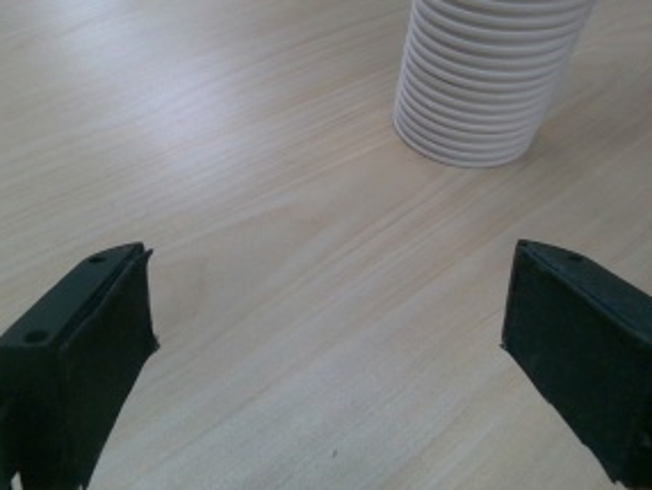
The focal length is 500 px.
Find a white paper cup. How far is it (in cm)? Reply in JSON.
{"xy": [500, 17], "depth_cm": 18.8}
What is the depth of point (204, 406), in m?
0.170
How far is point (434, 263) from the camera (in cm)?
20.6
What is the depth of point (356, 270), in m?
0.205
